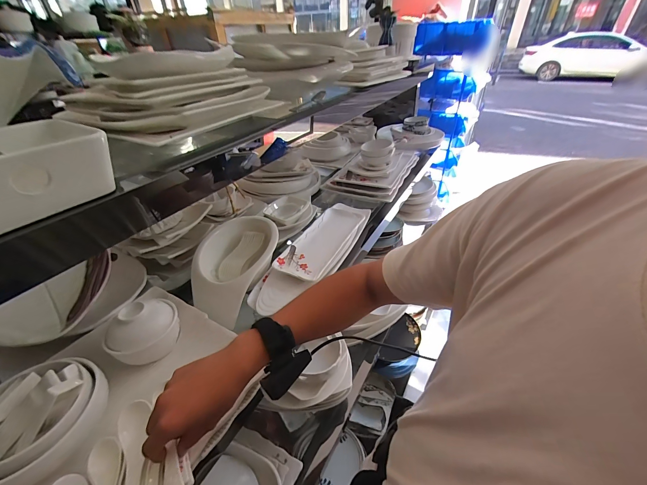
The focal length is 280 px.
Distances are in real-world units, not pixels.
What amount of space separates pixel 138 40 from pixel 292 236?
2.226 metres

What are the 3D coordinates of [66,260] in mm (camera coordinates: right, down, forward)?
(-523, 36, 567)

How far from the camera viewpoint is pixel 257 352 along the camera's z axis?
1.066 feet

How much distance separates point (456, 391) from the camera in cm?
24.3

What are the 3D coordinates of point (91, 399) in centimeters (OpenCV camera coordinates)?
(-30.9, 20.8, 37.0)

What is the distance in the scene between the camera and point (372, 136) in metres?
1.298

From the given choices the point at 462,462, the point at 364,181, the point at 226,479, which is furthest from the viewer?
the point at 364,181

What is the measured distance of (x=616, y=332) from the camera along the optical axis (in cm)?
14.4

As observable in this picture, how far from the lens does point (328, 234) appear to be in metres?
0.721

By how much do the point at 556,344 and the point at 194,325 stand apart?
526 millimetres

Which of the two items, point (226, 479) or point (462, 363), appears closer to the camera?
point (462, 363)

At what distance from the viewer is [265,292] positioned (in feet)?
1.925

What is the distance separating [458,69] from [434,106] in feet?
0.848

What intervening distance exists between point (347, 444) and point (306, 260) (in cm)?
70.8

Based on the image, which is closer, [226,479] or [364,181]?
[226,479]

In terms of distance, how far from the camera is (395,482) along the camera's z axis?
30.1 centimetres

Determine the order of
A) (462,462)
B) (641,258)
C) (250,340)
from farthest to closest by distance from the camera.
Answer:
(250,340) → (462,462) → (641,258)

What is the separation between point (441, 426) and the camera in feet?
0.843

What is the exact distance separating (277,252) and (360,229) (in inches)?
8.91

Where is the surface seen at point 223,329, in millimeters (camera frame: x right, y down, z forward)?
(-181, 157, 500)

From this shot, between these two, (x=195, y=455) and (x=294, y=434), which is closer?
(x=195, y=455)

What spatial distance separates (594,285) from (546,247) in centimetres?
4.2

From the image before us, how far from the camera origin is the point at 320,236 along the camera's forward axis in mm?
714
